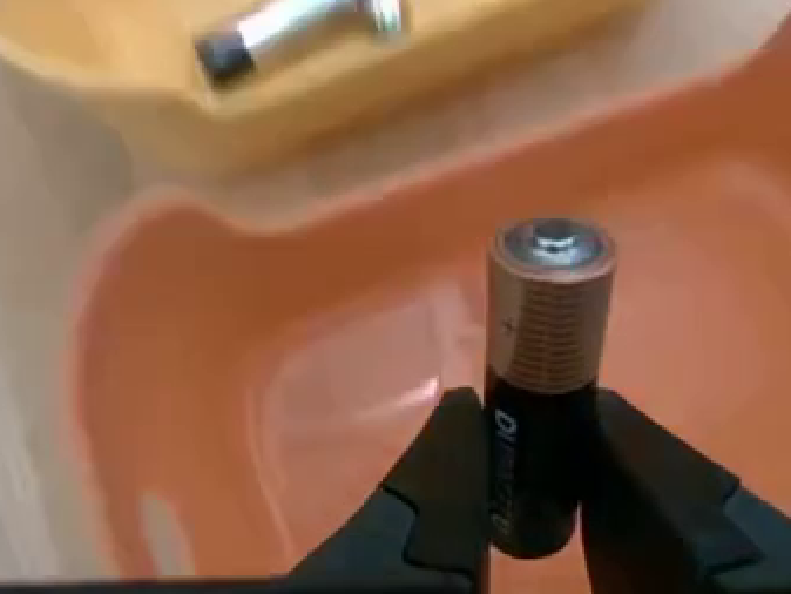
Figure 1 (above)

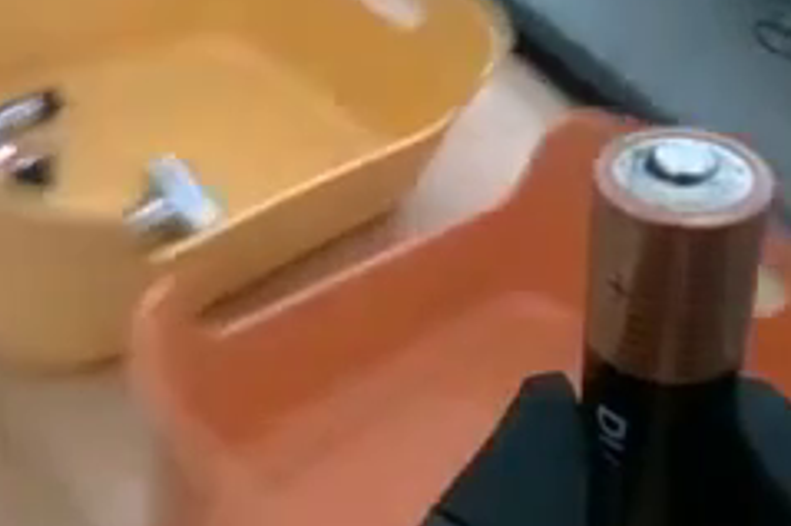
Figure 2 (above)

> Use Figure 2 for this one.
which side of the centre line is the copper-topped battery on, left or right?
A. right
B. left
A
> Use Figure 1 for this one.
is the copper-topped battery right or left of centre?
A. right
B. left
A
